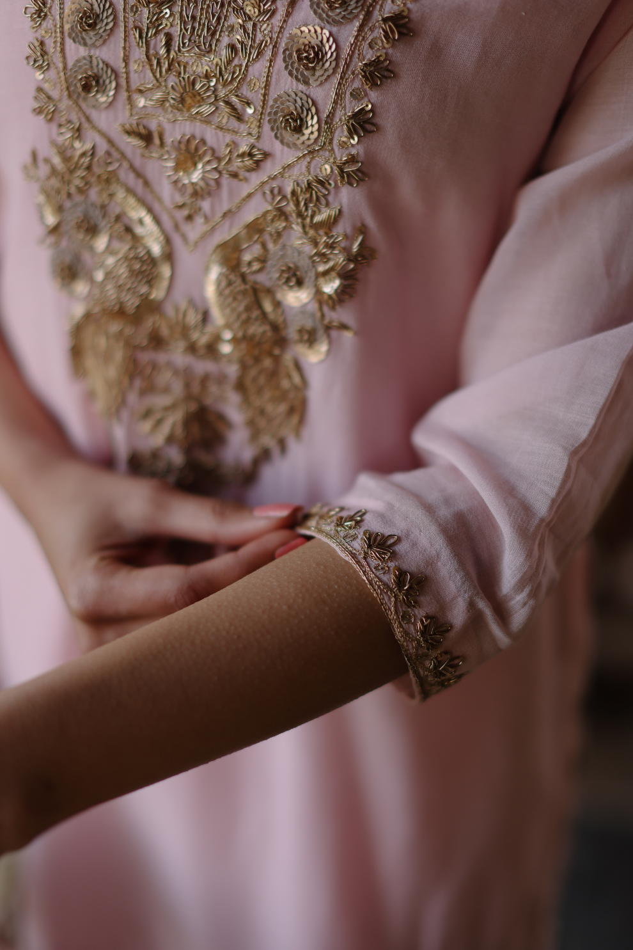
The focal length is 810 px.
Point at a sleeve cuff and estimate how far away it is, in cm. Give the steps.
Location: (390, 593)
Edges: (323, 505), (451, 685)
Size in pixels = √((451 - 323)² + (685 - 505)²) = 221 px
Real size ≈ 11.0 cm
Distance from the camera = focal length · real size / size in pixels = 810 · 11.0 / 221 = 40.3 cm
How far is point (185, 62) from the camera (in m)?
0.421
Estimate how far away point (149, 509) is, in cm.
49.3
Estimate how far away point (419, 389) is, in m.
0.515
